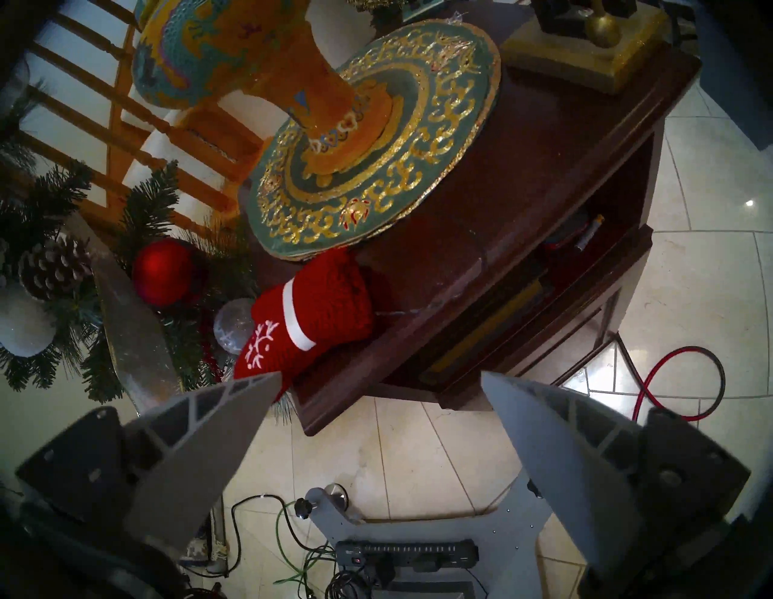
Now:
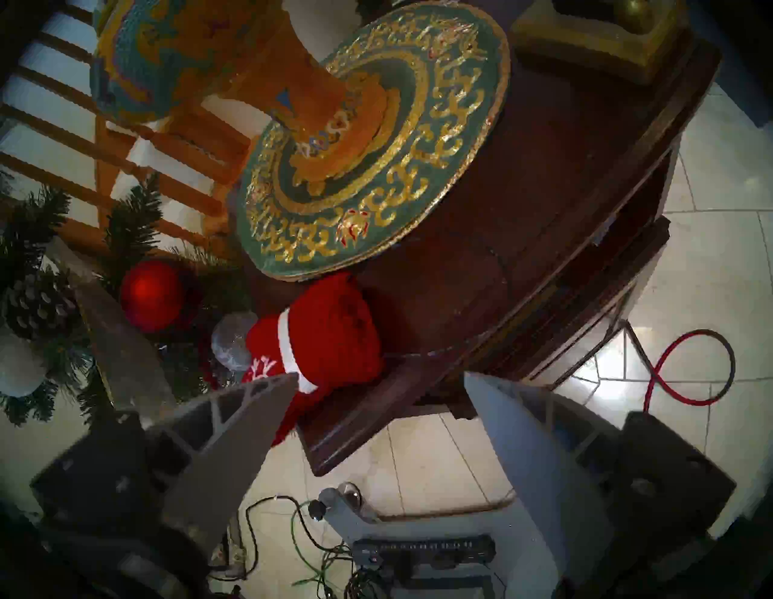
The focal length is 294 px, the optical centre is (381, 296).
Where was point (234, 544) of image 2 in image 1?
[218, 541]
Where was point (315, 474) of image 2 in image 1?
[307, 432]
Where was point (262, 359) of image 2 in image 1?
[266, 323]
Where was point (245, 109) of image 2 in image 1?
[261, 109]
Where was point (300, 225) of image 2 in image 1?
[308, 212]
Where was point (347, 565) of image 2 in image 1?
[330, 565]
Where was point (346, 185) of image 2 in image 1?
[351, 178]
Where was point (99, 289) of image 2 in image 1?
[113, 264]
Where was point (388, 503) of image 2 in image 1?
[374, 506]
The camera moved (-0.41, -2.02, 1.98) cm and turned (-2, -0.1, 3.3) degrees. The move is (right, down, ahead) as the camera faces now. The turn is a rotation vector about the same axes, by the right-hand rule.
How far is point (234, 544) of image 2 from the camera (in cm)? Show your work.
Match in image 1: (218, 541)
Lens distortion: too large to triangulate
Estimated depth ≈ 110.0 cm
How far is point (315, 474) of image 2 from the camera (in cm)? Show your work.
Match in image 1: (307, 432)
Lens distortion: too large to triangulate
Estimated depth ≈ 15.5 cm
